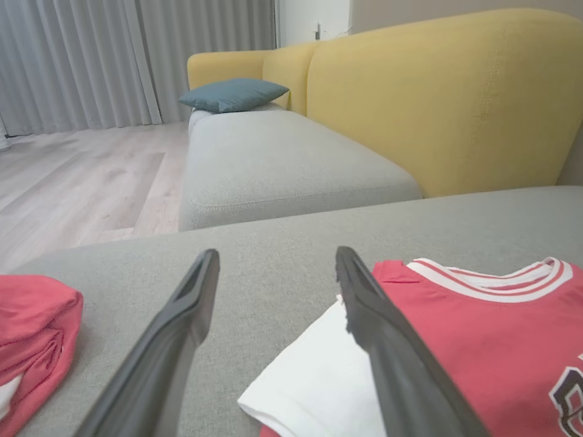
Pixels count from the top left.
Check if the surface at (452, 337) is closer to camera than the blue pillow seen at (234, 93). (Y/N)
Y
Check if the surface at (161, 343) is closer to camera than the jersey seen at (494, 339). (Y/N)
Y
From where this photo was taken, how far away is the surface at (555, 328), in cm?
Estimated at 20.0 cm.
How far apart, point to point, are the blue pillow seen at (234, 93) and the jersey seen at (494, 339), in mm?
1663 mm
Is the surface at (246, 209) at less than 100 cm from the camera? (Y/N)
Y
